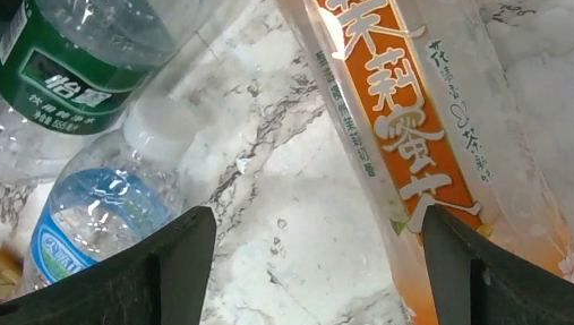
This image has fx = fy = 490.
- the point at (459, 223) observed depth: 12.0 cm.
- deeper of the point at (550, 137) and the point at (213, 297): The point at (213, 297).
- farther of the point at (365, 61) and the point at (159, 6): The point at (159, 6).
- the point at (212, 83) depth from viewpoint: 25.6 cm.
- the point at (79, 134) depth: 25.7 cm.
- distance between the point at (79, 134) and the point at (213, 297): 12.4 cm.
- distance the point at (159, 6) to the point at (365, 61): 12.4 cm.
